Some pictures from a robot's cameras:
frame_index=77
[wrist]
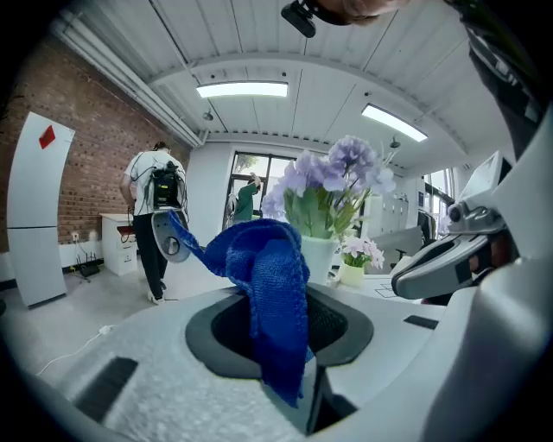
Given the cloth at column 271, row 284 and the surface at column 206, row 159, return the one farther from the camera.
surface at column 206, row 159

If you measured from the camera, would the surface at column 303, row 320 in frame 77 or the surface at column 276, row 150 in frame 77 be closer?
surface at column 303, row 320 in frame 77

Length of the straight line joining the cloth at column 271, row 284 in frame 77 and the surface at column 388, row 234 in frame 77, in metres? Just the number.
3.24

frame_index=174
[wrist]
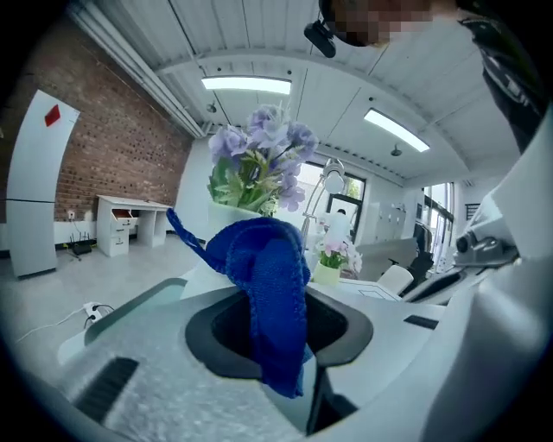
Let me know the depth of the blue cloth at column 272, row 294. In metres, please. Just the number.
0.07

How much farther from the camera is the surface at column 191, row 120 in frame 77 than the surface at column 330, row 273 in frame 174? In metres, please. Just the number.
1.74

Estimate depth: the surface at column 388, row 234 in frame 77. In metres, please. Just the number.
2.26

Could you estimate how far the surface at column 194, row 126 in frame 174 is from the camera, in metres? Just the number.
2.18

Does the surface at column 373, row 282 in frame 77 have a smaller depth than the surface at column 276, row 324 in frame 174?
No.

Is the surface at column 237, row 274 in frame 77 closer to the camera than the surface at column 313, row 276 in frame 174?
Yes.

